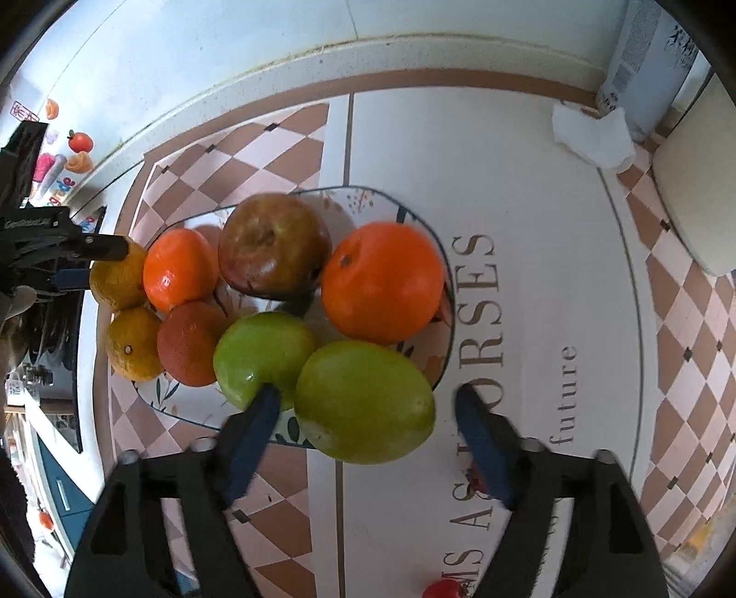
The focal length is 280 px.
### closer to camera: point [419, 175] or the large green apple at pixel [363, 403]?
The large green apple at pixel [363, 403]

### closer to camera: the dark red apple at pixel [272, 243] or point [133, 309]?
The dark red apple at pixel [272, 243]

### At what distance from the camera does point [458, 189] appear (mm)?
184 millimeters

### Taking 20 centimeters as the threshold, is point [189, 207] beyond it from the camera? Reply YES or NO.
YES

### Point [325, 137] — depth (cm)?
21.7 centimeters

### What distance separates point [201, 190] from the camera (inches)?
9.3 inches

